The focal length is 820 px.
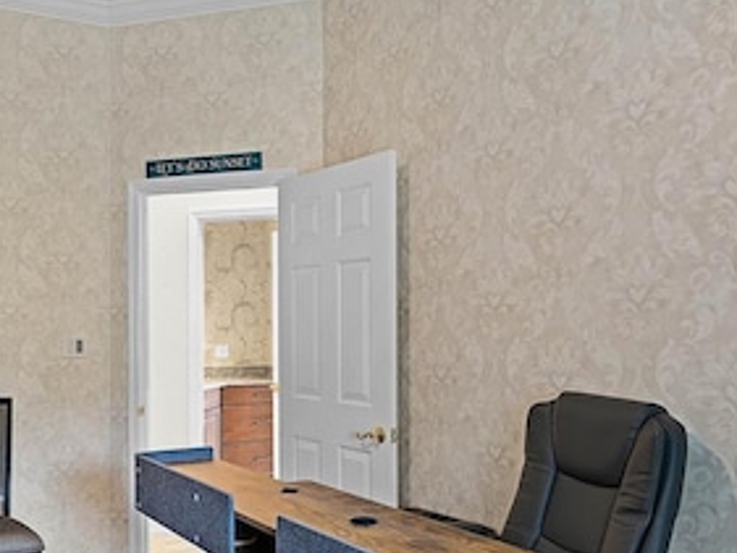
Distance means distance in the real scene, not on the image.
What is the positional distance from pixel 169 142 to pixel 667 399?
2.61 m

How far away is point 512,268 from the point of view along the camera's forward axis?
295 cm

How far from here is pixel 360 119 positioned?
3.70m

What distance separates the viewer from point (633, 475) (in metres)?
2.15

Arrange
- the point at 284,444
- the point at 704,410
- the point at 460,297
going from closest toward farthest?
the point at 704,410 < the point at 460,297 < the point at 284,444

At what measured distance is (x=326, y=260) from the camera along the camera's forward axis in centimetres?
360

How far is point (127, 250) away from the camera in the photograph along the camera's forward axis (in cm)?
402

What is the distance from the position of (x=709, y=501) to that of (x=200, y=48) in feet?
9.74

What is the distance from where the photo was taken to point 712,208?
93.3 inches

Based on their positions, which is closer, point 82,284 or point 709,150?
point 709,150

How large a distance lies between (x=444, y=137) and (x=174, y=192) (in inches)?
58.3

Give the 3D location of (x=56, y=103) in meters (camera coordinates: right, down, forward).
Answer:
(-1.56, -0.87, 3.94)

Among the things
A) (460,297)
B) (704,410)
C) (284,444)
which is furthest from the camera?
(284,444)

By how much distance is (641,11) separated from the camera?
2.57 metres

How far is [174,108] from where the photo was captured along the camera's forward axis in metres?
4.05

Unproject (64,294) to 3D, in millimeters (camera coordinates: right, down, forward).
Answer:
(-1518, 87, 3906)

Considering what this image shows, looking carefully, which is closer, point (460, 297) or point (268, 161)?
point (460, 297)

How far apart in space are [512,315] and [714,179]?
796 millimetres

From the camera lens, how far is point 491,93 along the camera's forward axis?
3059mm

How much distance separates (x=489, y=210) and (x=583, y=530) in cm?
121

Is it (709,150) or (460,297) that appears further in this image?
(460,297)

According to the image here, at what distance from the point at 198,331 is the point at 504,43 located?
125 inches

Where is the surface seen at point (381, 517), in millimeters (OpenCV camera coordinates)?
(24, 574, 1959)
